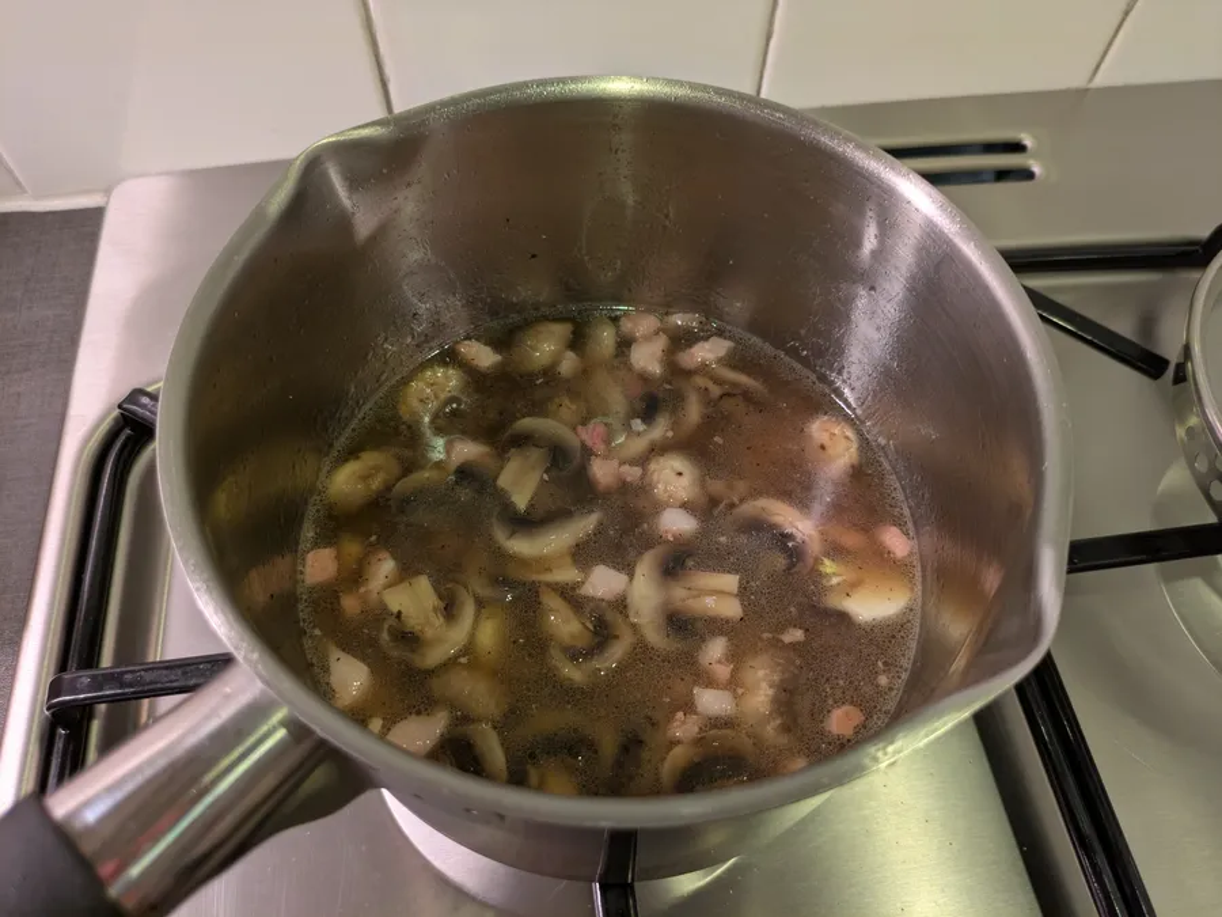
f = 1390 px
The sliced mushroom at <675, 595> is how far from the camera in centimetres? 36.7
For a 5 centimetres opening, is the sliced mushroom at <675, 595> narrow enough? Yep.
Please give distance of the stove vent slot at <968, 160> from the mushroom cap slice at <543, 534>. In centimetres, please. 17.9
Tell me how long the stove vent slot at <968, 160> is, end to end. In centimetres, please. 4.8
